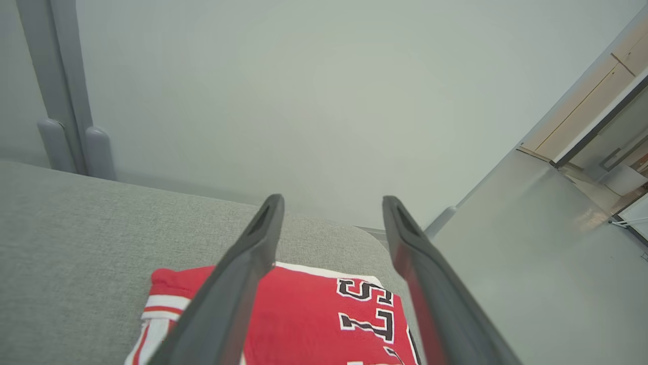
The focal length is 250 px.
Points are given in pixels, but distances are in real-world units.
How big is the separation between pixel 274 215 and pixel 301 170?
0.526m

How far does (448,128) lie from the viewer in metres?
0.608

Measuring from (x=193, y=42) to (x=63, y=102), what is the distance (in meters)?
0.279

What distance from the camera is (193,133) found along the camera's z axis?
518 mm

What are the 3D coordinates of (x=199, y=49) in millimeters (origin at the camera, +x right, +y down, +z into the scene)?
(-210, -226, 423)

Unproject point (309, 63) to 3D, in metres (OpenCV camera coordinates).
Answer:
(-0.025, -0.220, 0.465)

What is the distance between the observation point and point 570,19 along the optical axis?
0.468m

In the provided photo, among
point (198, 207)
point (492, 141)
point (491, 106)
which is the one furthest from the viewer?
point (492, 141)

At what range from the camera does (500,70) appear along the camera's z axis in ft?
1.728

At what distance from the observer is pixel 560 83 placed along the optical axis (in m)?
0.561

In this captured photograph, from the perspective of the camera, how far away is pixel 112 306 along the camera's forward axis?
0.183 meters

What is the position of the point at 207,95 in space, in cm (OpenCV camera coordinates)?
(-21.7, -16.4, 47.3)

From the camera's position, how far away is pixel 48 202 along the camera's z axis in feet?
0.749

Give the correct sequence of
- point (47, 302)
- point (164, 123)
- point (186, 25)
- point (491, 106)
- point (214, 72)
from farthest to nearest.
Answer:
point (491, 106)
point (164, 123)
point (214, 72)
point (186, 25)
point (47, 302)

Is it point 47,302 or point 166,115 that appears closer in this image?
point 47,302

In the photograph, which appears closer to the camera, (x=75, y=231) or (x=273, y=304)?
(x=273, y=304)

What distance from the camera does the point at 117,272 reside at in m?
0.202

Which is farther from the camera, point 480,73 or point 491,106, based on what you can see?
point 491,106

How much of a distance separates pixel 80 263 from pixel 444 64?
0.623m

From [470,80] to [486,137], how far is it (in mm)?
180

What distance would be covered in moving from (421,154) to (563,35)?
373mm

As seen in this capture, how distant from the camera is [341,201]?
0.710 meters

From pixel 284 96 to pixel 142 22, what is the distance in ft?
0.836
